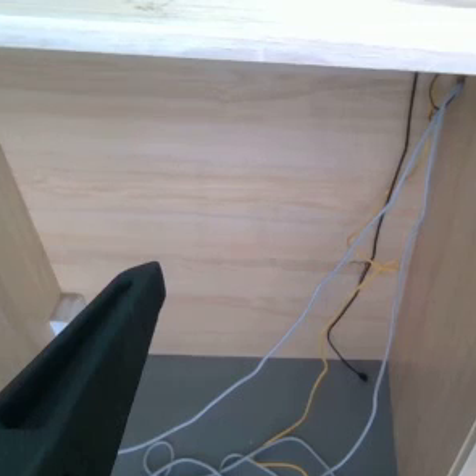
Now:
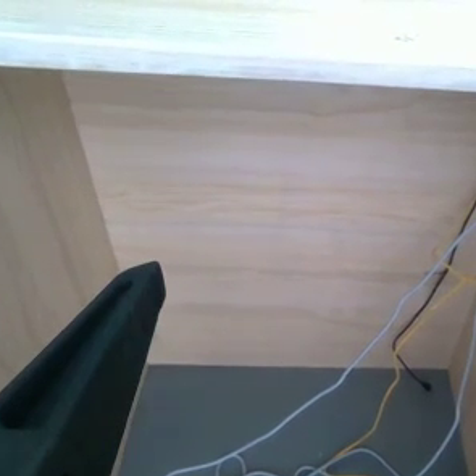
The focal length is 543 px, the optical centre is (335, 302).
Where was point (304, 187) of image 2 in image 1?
[218, 175]
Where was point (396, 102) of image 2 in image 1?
[298, 89]
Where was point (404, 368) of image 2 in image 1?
[338, 359]
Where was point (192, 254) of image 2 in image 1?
[118, 240]
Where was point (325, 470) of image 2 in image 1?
[252, 457]
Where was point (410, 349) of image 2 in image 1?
[345, 339]
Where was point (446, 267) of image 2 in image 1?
[368, 256]
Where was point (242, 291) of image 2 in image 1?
[172, 278]
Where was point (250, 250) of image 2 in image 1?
[175, 238]
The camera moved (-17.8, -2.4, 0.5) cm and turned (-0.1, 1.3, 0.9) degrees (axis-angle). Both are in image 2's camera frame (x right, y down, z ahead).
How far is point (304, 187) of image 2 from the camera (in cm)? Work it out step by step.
In image 1: (218, 175)
Lens distortion: small
Without the rotation = (218, 175) rotated by (0.1, -1.3, -0.9) degrees = (203, 175)
Parallax in x = 203 - 304 = -101 px
Pixels from centre = 203 - 335 = -132 px
Depth = (focal length × move right - pixels from centre × move ahead) / parallax = (543 × (-17.8) - (-132) × 0.5) / (-101) = (-9665.4 - (-66)) / (-101) = -9599.4 / (-101) = 95.0 cm
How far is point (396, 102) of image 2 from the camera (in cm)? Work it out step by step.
In image 1: (298, 89)
Lens distortion: small
Without the rotation = (298, 89) rotated by (0.1, -1.3, -0.9) degrees = (282, 88)
Parallax in x = 282 - 396 = -114 px
Pixels from centre = 282 - 335 = -53 px
Depth = (focal length × move right - pixels from centre × move ahead) / parallax = (543 × (-17.8) - (-53) × 0.5) / (-114) = (-9665.4 - (-26.5)) / (-114) = -9638.9 / (-114) = 84.6 cm
